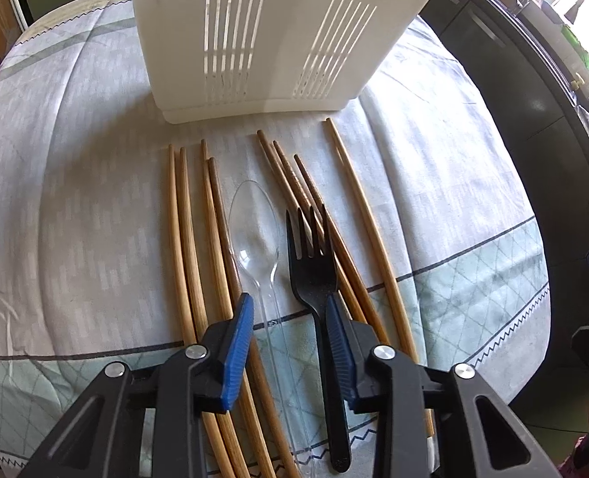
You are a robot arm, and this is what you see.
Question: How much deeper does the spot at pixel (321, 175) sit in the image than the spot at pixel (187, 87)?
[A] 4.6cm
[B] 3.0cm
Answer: [A]

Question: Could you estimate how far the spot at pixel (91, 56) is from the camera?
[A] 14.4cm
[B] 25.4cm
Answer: [A]

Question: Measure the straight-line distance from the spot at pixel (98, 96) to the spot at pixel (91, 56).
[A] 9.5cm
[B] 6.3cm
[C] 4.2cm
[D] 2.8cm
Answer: [B]

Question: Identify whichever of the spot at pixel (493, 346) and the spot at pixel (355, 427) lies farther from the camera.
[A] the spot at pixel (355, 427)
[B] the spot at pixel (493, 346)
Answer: [B]

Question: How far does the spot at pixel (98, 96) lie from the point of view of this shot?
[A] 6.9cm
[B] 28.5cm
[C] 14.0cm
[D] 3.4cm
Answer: [C]

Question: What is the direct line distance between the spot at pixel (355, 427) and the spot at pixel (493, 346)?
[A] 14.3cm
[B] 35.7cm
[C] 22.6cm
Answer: [A]

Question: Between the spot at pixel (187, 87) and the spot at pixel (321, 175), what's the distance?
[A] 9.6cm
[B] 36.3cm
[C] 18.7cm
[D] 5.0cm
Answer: [A]

